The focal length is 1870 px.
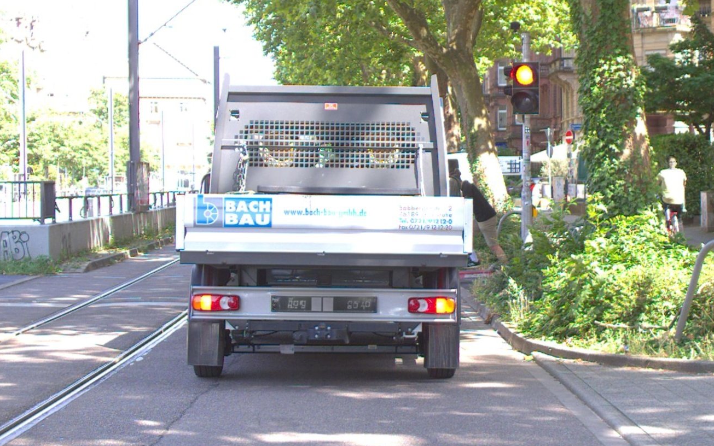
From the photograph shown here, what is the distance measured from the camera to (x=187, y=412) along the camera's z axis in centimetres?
1242

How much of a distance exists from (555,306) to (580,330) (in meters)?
0.74

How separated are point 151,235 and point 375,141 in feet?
92.6

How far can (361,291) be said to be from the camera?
15470 millimetres

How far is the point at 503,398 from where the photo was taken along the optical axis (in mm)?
13292

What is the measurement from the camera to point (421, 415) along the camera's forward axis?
12.3 meters

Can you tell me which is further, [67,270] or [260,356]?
[67,270]

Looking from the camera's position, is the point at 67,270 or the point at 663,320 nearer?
the point at 663,320

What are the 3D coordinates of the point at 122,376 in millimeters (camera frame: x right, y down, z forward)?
(-1848, 1200, 14756)

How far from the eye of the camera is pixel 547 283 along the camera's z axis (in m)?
20.3

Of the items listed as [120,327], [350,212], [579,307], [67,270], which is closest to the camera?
[350,212]

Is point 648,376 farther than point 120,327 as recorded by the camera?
No

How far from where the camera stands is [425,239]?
13.0 meters

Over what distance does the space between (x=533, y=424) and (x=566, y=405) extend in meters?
1.10

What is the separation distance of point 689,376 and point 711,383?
0.58 m

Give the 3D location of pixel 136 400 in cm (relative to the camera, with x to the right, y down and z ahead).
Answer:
(-152, 122, 1293)

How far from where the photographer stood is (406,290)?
1435cm

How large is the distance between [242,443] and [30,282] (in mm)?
16925

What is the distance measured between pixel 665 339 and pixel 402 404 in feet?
11.0

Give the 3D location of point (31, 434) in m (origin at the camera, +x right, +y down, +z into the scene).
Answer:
(-1.97, 1.27, 11.35)

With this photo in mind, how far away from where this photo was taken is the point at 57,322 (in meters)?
20.4

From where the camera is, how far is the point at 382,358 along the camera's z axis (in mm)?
14169

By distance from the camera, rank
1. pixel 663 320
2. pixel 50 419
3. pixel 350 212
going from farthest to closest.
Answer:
pixel 663 320, pixel 350 212, pixel 50 419
